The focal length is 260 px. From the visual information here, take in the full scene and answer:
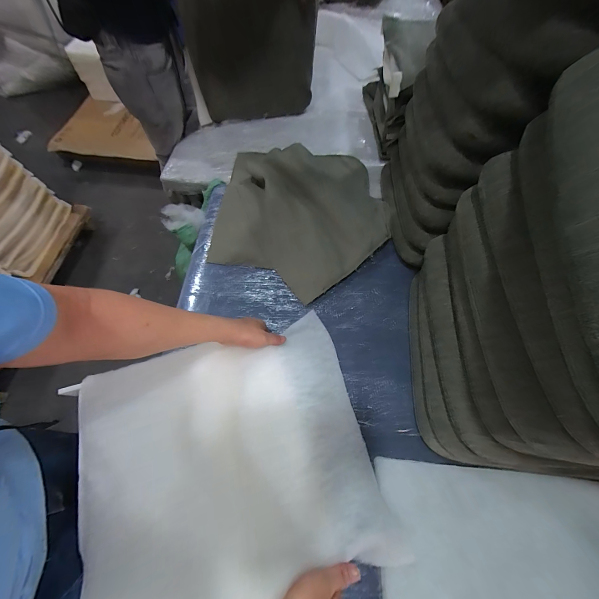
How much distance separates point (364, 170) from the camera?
906 mm

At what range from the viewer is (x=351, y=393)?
59.1 centimetres

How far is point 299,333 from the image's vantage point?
2.007ft

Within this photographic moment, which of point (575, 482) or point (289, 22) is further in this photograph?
point (289, 22)

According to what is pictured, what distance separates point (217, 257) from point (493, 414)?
0.68m

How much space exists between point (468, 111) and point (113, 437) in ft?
2.79

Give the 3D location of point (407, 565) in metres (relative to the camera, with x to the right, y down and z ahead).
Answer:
(0.186, 0.459, 0.445)

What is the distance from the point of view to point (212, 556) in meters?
0.41

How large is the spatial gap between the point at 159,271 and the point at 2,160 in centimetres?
75.8

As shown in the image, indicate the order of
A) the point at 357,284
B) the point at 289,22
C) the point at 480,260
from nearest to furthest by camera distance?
the point at 480,260
the point at 357,284
the point at 289,22

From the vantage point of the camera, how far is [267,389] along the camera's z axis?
1.678 ft

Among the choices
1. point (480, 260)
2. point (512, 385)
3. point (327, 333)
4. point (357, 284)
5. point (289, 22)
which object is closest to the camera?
point (512, 385)

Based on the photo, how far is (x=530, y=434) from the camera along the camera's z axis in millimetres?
314

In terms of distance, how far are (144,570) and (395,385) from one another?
0.55 m

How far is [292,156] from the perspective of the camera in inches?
33.42

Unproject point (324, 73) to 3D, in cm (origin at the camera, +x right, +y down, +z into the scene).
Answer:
(10.4, -94.7, 108.1)

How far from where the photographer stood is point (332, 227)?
29.27 inches

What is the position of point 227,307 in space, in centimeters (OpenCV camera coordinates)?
(-18.6, 2.1, 66.5)

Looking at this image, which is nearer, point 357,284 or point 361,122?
point 357,284

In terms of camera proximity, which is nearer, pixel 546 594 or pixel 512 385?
pixel 512 385

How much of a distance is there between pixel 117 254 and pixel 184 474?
4.820 feet

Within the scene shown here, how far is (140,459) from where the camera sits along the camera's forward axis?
0.46 m

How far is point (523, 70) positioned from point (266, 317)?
62.0 centimetres
